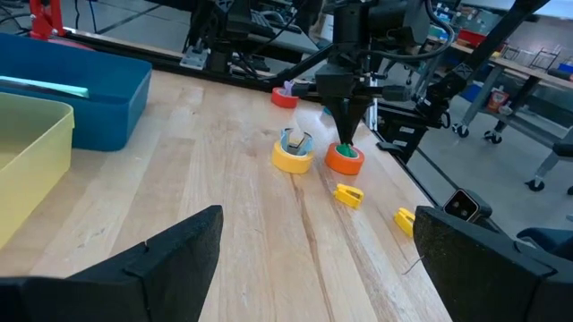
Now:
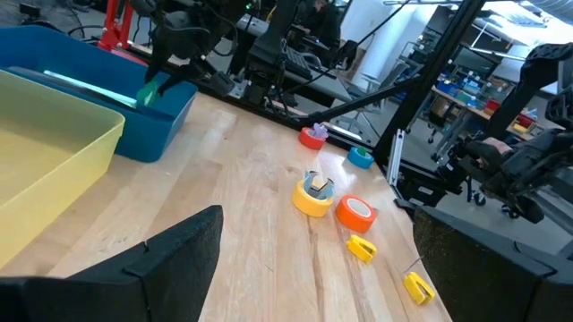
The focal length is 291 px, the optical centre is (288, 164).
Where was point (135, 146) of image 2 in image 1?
[94, 136]
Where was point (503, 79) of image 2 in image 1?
[472, 5]
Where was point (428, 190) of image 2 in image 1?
[409, 129]
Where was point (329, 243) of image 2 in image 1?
[315, 196]
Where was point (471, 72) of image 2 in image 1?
[439, 5]
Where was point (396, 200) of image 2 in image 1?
[378, 144]
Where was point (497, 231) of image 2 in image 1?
[482, 158]
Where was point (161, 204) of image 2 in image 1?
[135, 190]
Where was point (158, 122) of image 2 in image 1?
[112, 107]
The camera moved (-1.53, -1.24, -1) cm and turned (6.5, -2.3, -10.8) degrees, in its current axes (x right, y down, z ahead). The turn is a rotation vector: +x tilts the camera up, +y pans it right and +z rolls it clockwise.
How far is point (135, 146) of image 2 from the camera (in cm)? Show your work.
Same point in image 1: (94, 136)
Lens distortion: small
With the camera's turn undone = (94, 136) rotated by (-6.5, 2.3, 10.8) degrees = (118, 136)
Parallax in x = 118 - 135 = -17 px
Pixels from centre = 118 - 288 = -170 px
Depth = (focal length * move right - pixels from centre * move ahead) / parallax = (291 * (-1.53) - (-170) * (-1)) / (-17) = (-445.23 - 170) / (-17) = -615.23 / (-17) = 36.2 cm
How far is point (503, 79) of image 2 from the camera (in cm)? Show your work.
Same point in image 1: (472, 5)
Lens distortion: small
With the camera's turn undone = (472, 5) rotated by (-6.5, 2.3, 10.8) degrees = (503, 78)
Parallax in y = 78 - 79 = -1 px, too small to triangulate
Depth ~ 393.3 cm
